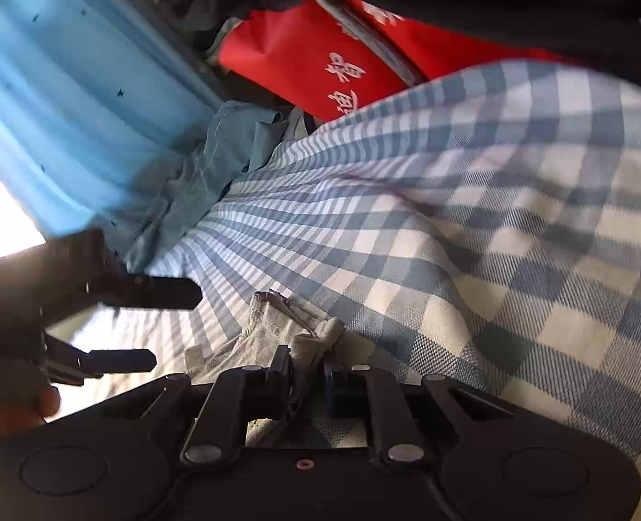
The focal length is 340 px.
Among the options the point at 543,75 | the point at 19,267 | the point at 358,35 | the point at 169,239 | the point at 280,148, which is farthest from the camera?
the point at 169,239

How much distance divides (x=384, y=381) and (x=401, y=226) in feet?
0.38

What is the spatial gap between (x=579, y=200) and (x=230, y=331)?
24.9cm

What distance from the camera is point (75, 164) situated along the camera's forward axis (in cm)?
107.0

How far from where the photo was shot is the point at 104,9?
0.92m

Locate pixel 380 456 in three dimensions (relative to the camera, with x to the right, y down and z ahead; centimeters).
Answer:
(1.1, 3.6, 5.6)

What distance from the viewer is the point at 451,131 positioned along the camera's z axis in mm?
259

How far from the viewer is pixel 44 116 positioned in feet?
3.23

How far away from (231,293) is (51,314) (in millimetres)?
202

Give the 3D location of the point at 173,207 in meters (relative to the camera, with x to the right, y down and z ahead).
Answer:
(-0.499, -0.182, 1.091)

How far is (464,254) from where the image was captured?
15.8 cm

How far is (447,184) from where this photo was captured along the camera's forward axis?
0.22 m

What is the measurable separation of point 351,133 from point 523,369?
1.119ft

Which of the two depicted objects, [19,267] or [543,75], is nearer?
[19,267]

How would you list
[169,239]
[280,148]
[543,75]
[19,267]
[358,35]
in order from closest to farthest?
[19,267] < [543,75] < [358,35] < [280,148] < [169,239]

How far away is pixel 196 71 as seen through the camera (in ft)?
3.53

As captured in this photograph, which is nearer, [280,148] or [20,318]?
[20,318]

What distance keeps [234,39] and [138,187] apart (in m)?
1.01

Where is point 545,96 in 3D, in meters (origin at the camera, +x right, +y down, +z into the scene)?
(0.154, -0.112, 0.178)

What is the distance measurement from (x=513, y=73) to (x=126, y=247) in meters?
1.40

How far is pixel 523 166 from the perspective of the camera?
6.76 inches

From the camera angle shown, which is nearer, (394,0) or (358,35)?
(394,0)

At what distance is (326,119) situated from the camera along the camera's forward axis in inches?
19.34
